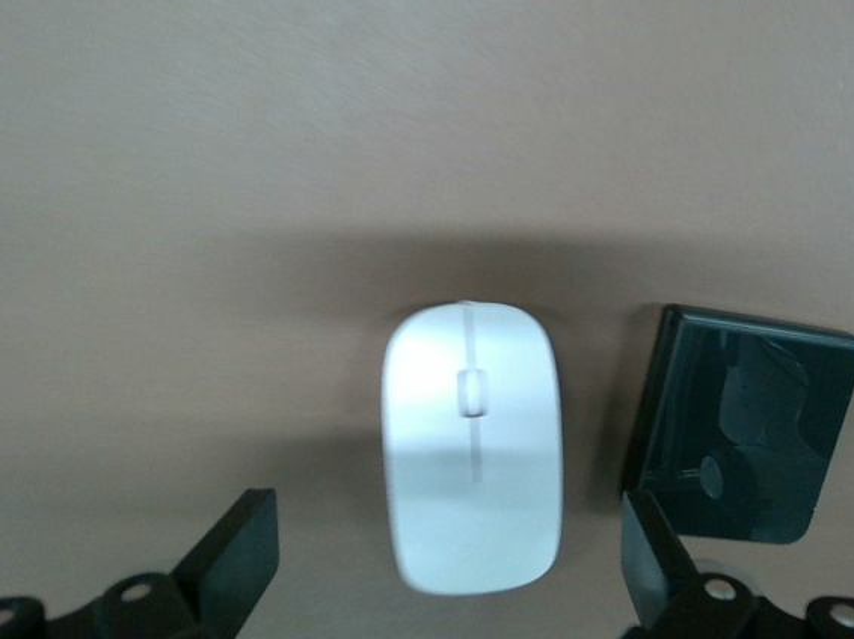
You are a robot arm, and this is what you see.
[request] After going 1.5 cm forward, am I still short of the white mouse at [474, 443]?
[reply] Yes.
